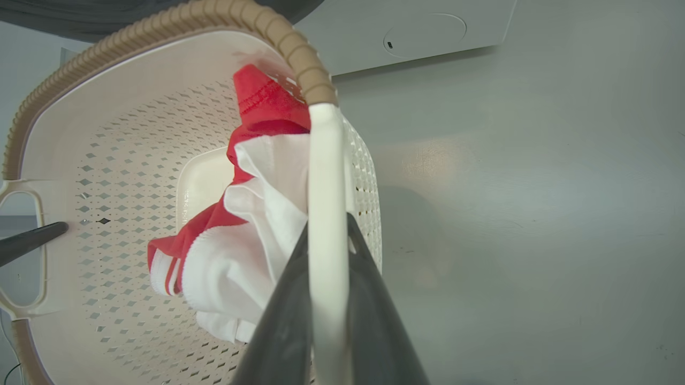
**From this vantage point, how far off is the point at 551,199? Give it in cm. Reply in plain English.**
Seen from the camera, the point at 551,199 lies at a depth of 29.3 cm.

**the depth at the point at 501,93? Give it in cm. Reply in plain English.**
The point at 501,93 has a depth from the camera of 31.1 cm.

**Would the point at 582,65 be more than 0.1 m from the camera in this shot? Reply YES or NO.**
YES

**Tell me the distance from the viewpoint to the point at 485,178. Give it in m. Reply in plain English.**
From the viewpoint of this photo, the point at 485,178 is 0.314 m away.

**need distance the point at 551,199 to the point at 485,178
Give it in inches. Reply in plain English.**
Between the point at 551,199 and the point at 485,178, the distance is 2.9 in.

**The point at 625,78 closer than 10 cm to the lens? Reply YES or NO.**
NO

